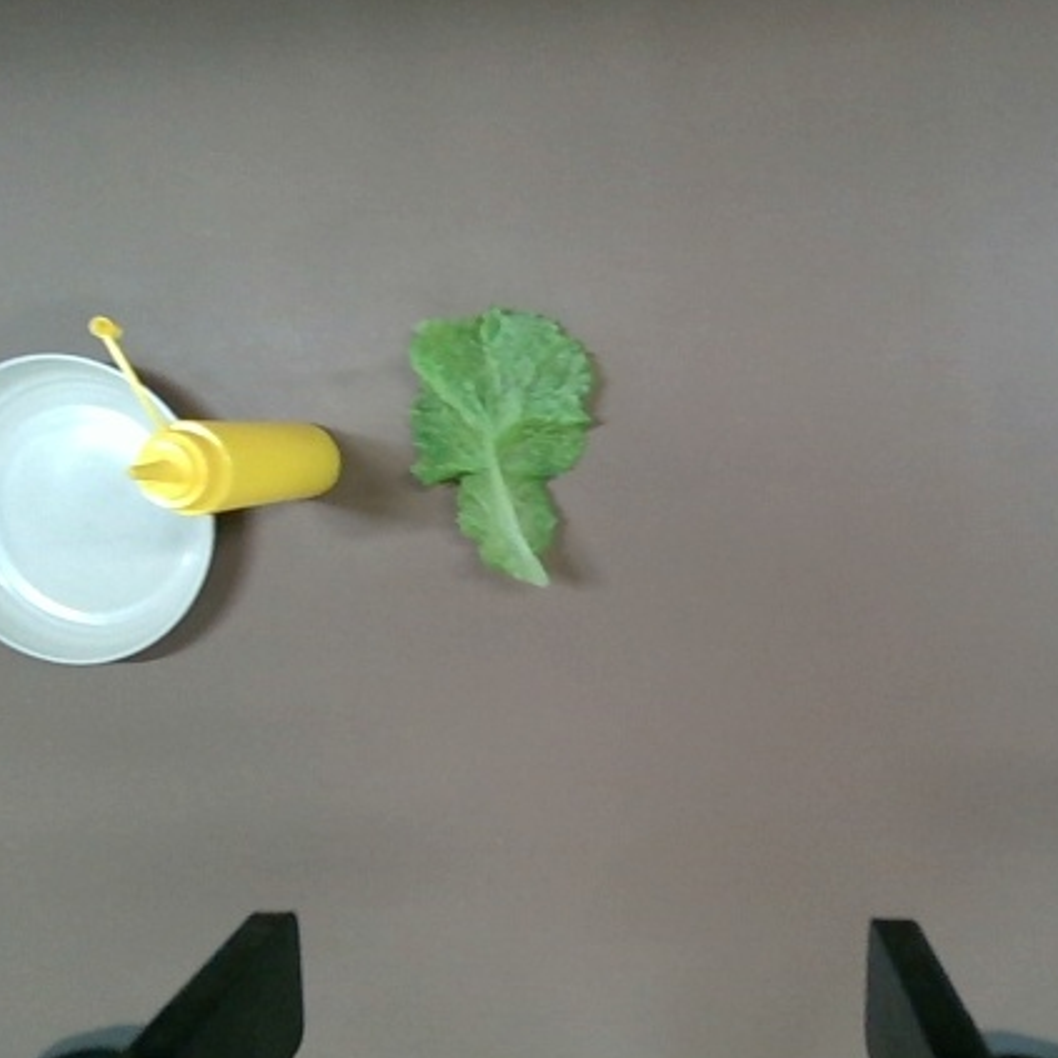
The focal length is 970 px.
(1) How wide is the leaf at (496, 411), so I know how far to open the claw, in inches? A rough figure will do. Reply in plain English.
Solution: The estimated width of the leaf at (496, 411) is 4 in.
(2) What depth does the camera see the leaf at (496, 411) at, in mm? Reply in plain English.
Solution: The leaf at (496, 411) lies at roughly 584 mm from the camera.
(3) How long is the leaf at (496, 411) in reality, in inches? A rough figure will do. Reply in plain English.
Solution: The maximum extent of the leaf at (496, 411) is roughly 6 in.
